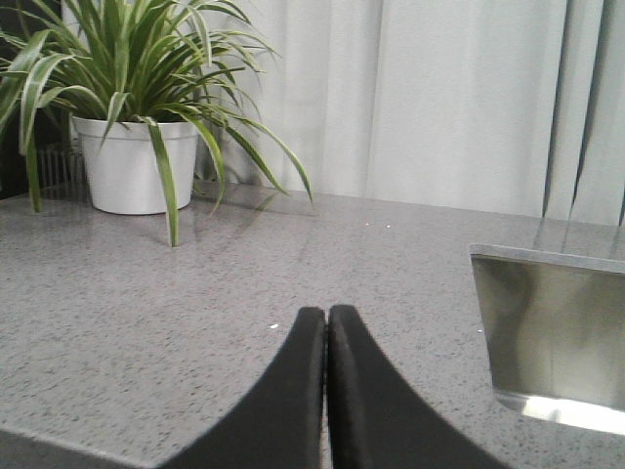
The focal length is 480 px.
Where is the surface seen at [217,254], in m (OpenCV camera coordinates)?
(-0.091, 0.045, 0.534)

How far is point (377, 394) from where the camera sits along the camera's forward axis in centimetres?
7.8

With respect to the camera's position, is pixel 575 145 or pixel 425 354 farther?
pixel 575 145

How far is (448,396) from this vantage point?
0.314 metres

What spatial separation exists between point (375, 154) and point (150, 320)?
502 millimetres

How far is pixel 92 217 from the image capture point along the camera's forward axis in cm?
63.2

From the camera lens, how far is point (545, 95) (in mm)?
703

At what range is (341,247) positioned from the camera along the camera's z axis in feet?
1.893

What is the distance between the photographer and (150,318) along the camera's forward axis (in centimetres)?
39.3

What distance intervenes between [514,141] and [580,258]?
21.6cm

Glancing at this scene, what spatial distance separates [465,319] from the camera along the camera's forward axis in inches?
16.44

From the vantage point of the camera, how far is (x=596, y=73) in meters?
0.686

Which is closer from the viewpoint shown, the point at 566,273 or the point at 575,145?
the point at 566,273

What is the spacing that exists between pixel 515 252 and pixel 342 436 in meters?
0.590

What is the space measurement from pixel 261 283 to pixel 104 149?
29.3cm

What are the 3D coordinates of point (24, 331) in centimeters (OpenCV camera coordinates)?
(-20.5, 8.8, 36.3)

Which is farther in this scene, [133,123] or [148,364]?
[133,123]
